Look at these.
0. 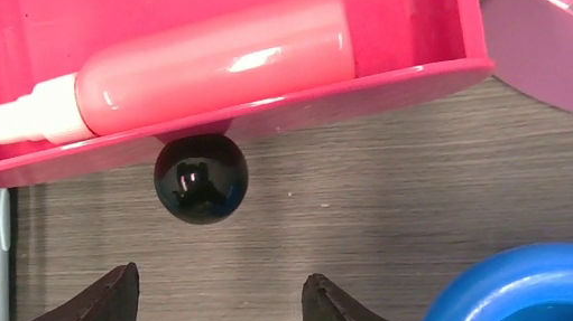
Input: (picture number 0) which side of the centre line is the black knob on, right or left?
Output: left
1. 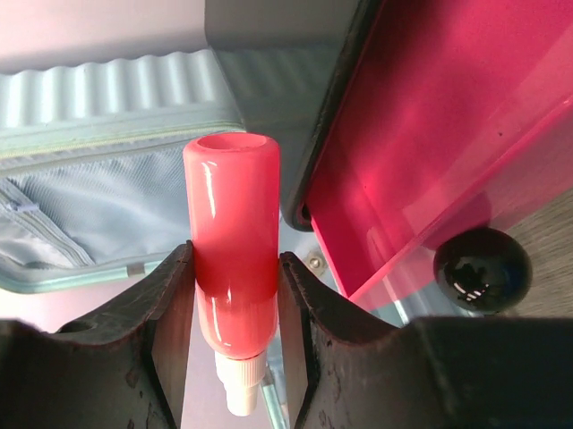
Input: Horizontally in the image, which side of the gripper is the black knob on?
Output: right
